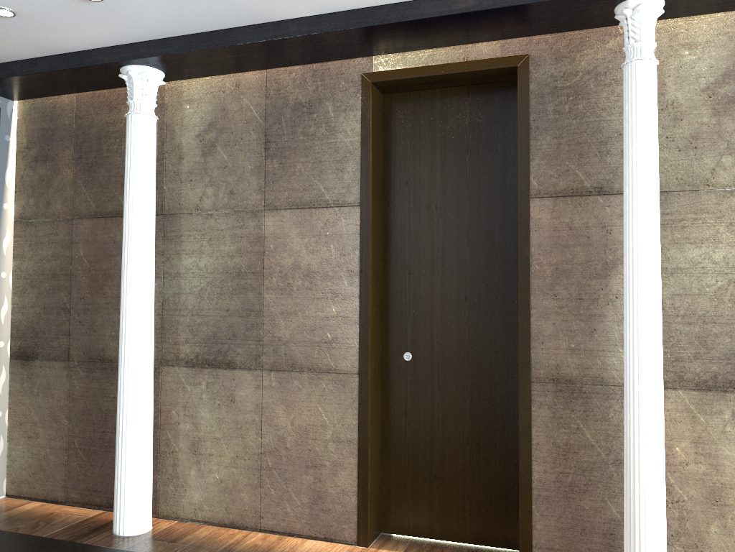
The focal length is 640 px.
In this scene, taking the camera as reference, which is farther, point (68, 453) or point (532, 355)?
point (68, 453)

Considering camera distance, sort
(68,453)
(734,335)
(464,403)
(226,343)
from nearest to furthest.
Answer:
(734,335) → (464,403) → (226,343) → (68,453)

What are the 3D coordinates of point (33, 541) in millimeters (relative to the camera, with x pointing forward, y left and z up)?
(1837, 964, -765)

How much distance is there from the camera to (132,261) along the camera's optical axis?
3.96m

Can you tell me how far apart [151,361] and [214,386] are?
0.43m

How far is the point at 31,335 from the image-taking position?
4599mm

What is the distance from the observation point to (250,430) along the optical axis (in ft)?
13.1

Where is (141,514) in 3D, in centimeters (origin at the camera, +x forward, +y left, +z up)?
(391, 139, -146)

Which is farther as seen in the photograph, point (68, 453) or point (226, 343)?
point (68, 453)

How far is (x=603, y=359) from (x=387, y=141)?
6.01 ft

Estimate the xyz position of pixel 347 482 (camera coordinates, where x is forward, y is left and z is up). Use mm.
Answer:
(3772, 121, -1223)

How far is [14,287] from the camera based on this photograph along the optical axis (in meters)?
4.67

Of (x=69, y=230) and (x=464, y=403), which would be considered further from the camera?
(x=69, y=230)

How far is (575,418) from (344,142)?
206 centimetres

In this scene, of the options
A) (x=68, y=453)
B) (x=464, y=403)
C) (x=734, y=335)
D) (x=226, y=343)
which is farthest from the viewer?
(x=68, y=453)

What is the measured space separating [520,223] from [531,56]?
0.93 metres

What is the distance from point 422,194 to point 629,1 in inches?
59.5

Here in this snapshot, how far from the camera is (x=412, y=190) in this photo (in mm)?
3963

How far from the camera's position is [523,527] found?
3.43 m

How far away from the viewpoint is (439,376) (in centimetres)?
386

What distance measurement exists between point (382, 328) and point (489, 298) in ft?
2.28

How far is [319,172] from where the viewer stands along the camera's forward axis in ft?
12.8

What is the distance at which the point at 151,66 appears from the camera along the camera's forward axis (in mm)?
3990
